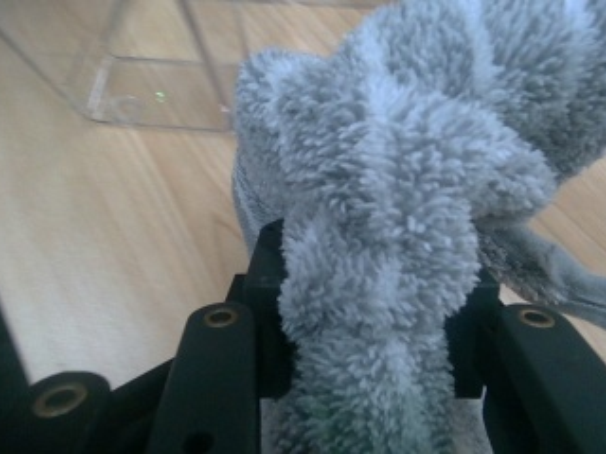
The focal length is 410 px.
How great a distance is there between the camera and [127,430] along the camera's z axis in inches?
2.41

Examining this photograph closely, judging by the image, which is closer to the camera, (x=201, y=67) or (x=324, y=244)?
(x=324, y=244)

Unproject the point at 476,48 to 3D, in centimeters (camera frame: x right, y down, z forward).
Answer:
(3.2, -3.3, 7.4)

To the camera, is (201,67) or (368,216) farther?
(201,67)

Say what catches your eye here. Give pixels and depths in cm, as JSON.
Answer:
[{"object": "bunched cloth", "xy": [389, 190], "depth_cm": 6.8}]

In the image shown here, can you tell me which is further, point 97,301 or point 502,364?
point 97,301

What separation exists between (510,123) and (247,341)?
0.210 ft

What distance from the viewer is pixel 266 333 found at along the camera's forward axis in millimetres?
77

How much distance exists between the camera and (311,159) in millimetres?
74

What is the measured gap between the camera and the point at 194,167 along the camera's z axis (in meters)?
0.202

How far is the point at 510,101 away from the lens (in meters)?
0.077

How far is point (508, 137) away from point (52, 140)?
21.8cm

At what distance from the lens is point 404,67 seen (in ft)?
0.249

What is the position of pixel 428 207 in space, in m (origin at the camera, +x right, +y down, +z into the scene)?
(0.021, -0.003, 0.068)

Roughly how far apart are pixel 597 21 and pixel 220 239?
0.503 feet

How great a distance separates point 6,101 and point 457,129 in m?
0.244

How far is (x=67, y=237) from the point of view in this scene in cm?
19.3

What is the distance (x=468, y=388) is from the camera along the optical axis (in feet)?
0.247
